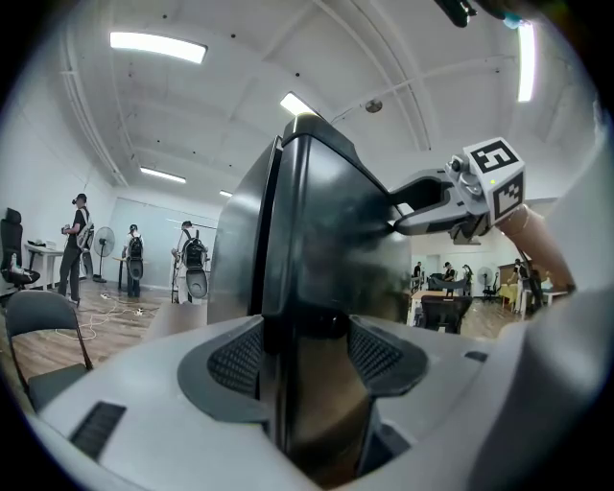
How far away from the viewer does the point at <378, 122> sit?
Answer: ~2.04 meters
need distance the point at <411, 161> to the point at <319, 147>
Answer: ~3.49 meters
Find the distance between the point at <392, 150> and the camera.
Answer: ~2.61 meters
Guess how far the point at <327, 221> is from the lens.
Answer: ~0.11 meters
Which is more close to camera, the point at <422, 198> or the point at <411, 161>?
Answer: the point at <422, 198>
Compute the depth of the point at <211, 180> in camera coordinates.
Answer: ~4.17 meters
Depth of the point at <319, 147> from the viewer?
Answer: ~0.11 meters
